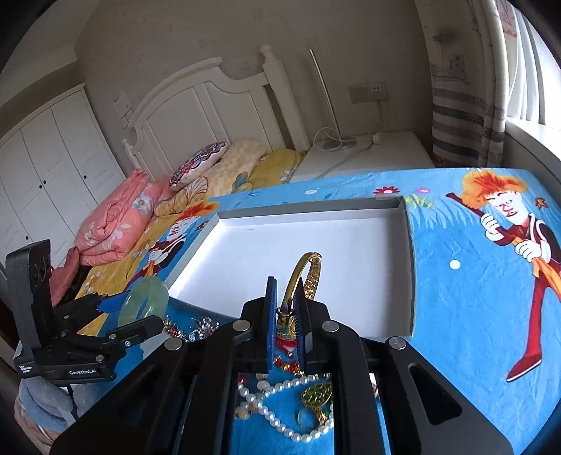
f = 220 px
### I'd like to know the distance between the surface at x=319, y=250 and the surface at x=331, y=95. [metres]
0.893 metres

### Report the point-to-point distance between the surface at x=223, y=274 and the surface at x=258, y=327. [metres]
0.215 metres

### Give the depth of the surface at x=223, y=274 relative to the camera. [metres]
0.278 metres

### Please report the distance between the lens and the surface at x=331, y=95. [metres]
0.836 metres

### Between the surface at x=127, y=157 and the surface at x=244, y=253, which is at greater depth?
the surface at x=127, y=157

